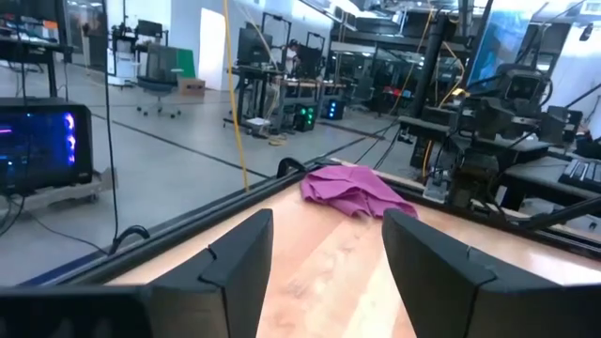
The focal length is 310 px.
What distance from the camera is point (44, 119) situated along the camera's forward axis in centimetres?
176.3

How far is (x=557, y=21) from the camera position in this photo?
4.033 m

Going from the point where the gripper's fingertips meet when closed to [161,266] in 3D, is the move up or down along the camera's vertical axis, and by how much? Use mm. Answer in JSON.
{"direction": "down", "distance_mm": 101}

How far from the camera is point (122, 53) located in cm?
451.2

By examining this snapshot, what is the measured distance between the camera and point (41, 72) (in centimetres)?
237.6

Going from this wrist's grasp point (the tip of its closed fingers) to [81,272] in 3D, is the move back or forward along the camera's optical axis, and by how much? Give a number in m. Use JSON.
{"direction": "forward", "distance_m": 0.219}

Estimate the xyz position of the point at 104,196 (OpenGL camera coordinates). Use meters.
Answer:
(-1.394, -0.175, -2.119)

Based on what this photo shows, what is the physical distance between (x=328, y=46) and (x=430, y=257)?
5475 mm

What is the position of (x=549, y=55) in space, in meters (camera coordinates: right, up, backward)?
(3.415, 1.604, -4.160)

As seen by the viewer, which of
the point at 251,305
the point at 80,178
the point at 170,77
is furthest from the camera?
the point at 170,77

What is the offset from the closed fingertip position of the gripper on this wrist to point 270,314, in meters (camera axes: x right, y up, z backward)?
(-0.046, -0.142, -0.233)

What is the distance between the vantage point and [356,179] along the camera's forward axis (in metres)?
0.723

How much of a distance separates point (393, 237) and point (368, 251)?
1.411 feet

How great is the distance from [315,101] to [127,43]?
116.37 inches

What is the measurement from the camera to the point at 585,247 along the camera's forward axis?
617mm

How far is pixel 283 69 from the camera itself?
13.867 ft

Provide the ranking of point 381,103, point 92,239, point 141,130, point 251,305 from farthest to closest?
point 381,103 > point 141,130 > point 92,239 > point 251,305

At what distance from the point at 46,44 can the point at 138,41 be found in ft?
9.102

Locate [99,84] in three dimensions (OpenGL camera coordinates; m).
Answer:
(-2.876, 1.237, -4.244)

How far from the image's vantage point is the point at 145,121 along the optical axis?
13.440 feet

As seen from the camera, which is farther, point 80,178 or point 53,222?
point 80,178

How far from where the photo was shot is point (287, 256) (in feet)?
1.485

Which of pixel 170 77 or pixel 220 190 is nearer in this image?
pixel 220 190

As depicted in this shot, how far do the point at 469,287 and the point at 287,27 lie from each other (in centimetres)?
506.5

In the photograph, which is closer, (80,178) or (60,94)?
(80,178)

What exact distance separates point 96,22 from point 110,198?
340.3cm

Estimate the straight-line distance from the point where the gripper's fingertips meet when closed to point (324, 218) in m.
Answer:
0.484
